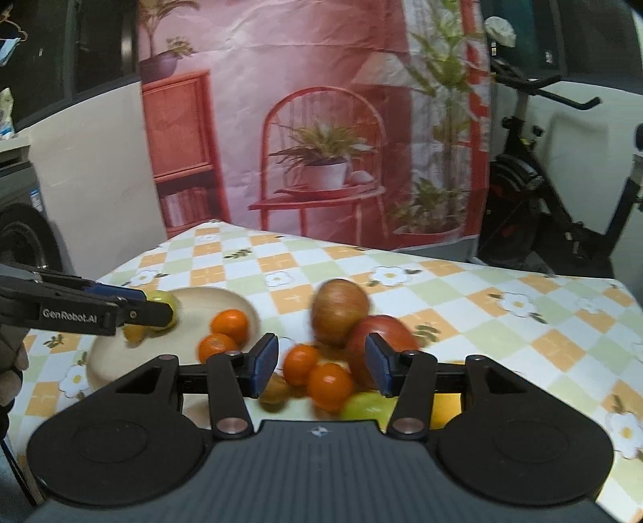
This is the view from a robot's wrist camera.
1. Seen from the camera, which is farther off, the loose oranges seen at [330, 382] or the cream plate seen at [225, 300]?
It's the cream plate.
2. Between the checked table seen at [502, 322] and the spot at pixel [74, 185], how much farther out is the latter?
Around 62.0 cm, I think.
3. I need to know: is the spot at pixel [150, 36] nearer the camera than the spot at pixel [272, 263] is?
Nope.
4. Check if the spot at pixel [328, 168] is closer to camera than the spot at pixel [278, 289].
Nope.
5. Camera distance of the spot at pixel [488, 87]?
Close to 91.3 cm.
